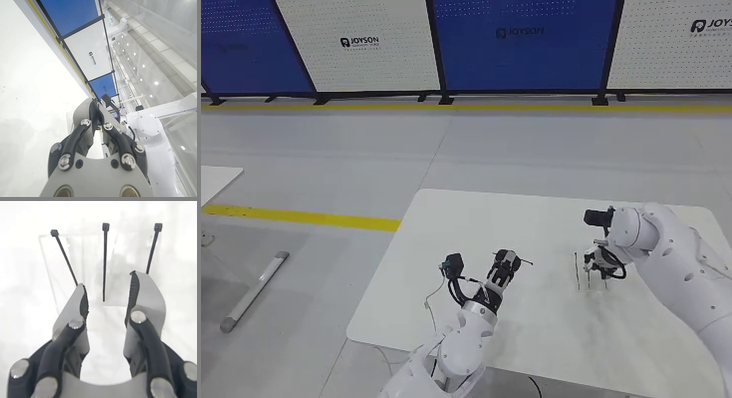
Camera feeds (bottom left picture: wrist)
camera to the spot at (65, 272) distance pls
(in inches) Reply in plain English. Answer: About 6.7 inches.
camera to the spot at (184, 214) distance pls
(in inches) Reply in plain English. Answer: About 4.2 inches.
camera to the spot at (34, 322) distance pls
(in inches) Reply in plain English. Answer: About 9.0 inches.
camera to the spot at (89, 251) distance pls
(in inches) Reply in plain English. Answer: About 5.8 inches.
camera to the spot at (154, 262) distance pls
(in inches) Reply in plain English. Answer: About 5.3 inches.
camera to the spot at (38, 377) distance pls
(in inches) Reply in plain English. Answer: About 2.7 inches.
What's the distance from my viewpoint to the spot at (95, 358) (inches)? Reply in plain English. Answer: Close to 9.2 inches.
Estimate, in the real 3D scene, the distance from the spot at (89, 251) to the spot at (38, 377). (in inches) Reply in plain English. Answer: The distance is about 4.5 inches.
